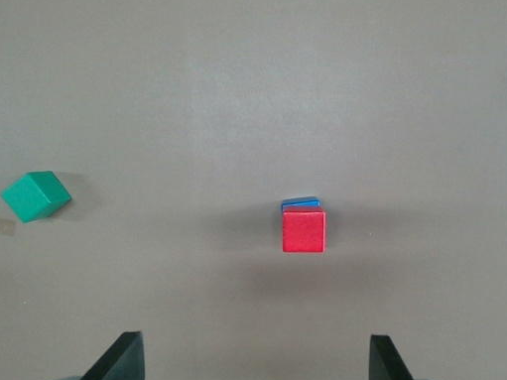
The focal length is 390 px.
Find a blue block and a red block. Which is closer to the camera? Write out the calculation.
Blue block: pixel (302, 202), depth ≈ 49.9 cm
Red block: pixel (303, 232), depth ≈ 44.9 cm
Depths: 44.9 < 49.9
Answer: red block
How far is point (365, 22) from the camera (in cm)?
50.6
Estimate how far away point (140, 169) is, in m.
0.537
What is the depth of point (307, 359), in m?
0.575
